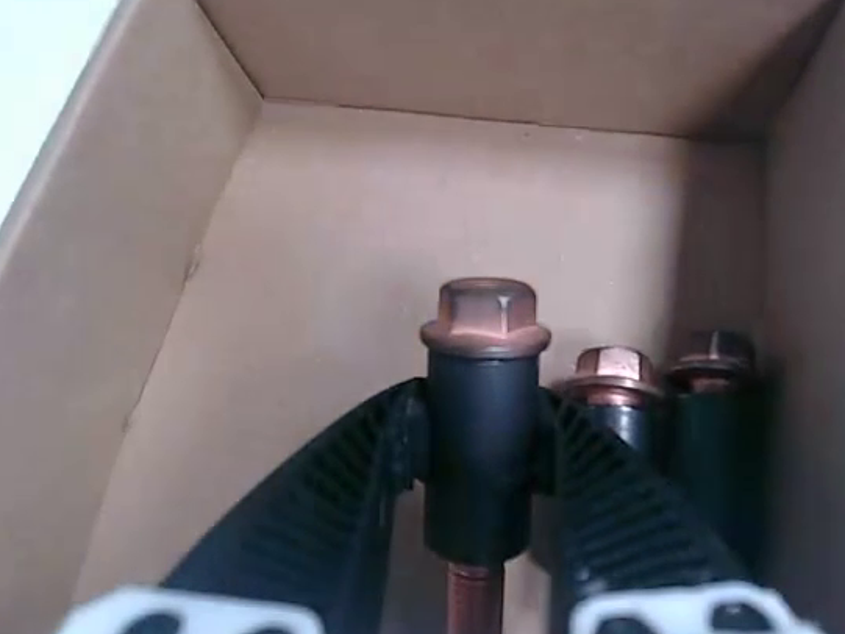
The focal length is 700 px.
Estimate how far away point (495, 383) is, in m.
0.119
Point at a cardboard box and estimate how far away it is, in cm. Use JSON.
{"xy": [317, 128], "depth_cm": 19.6}
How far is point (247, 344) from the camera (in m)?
0.171
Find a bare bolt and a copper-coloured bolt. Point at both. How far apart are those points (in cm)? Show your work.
Bare bolt: pixel (719, 356), depth ≈ 14.0 cm
Copper-coloured bolt: pixel (486, 316), depth ≈ 11.9 cm
Gap across the image ≈ 4.6 cm
Depth gap = 14.0 - 11.9 = 2.1 cm
Straight-line distance = √(gap across the image² + depth gap²) = √(4.6² + 2.1²) = 5.1 cm
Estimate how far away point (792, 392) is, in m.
0.134
